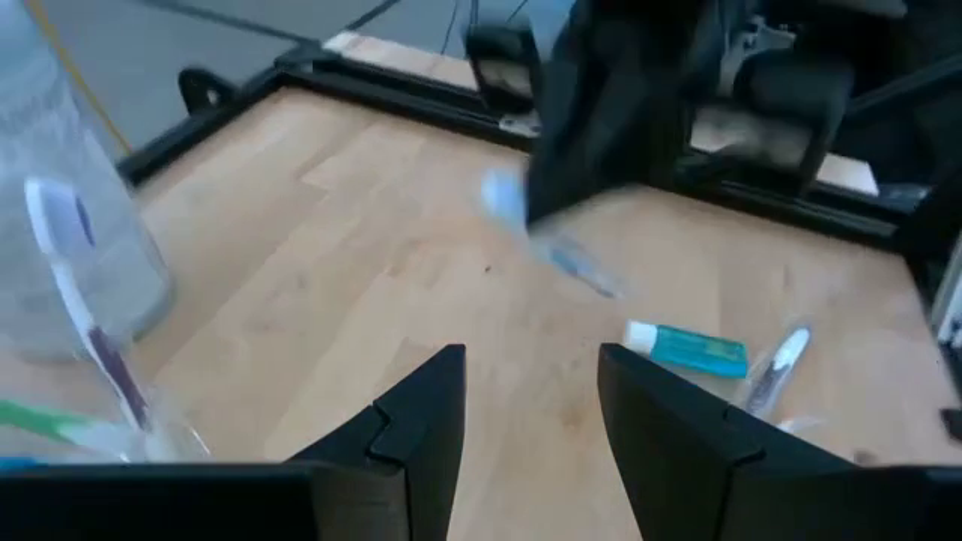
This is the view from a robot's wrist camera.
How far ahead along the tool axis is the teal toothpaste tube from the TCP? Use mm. around 233 millimeters
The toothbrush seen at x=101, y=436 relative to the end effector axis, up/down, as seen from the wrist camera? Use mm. 105 millimeters down
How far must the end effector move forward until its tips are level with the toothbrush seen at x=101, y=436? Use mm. around 105 millimeters
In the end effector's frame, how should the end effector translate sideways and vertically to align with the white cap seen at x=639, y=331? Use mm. 108 millimeters to the right, 114 millimeters down
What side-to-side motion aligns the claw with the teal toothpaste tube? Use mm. 132 millimeters to the right
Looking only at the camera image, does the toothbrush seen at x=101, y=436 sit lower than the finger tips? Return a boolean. true
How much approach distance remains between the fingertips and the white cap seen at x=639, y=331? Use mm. around 243 millimeters
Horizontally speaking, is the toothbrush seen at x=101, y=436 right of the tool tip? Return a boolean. false
